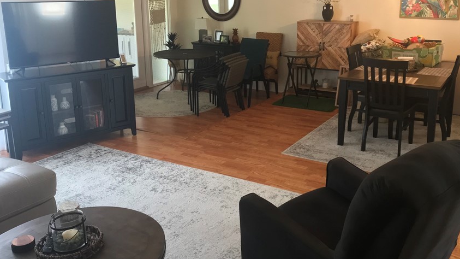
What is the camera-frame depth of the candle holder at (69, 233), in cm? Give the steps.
Edges: (67, 211), (67, 252)
True size across the view ≈ 20.8 cm
Size in the image = 252 - 211 = 41 px
Focal length ≈ 450 px
Distance = focal length × true size / size in the image = 450 × 20.8 / 41 = 228.3 cm
